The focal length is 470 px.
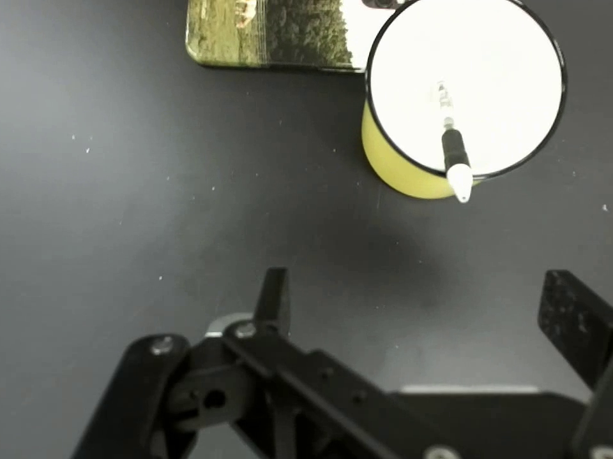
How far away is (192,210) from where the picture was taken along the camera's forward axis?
11.91 inches

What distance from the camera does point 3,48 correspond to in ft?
1.041

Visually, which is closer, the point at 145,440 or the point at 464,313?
the point at 145,440

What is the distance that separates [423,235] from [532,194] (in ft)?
0.250

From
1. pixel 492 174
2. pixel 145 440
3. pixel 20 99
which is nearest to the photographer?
pixel 145 440

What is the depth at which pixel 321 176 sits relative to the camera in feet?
0.992

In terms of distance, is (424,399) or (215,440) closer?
(424,399)

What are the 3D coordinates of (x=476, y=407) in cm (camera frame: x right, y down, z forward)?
(3.3, 3.5, 9.0)

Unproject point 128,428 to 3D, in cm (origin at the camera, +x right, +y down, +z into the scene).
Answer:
(-3.1, 3.5, 8.5)

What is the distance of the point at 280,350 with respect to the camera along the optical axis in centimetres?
10.6

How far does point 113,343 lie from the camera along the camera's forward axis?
0.295 m

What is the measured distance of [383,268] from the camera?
0.294 meters

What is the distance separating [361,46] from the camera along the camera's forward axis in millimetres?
302

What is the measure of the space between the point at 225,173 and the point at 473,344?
191 millimetres

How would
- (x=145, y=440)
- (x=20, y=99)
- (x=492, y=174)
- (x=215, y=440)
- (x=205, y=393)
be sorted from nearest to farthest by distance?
(x=145, y=440), (x=205, y=393), (x=492, y=174), (x=215, y=440), (x=20, y=99)

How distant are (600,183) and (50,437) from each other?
0.379 meters

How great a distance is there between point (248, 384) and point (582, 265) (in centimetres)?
26.1

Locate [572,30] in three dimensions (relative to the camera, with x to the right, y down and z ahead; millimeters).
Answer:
(179, -134, 308)

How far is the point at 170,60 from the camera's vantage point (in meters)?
0.314

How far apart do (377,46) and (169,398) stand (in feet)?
0.604

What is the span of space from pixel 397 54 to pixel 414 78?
0.014 meters

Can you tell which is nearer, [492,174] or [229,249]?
[492,174]

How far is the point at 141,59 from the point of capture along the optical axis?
314 millimetres
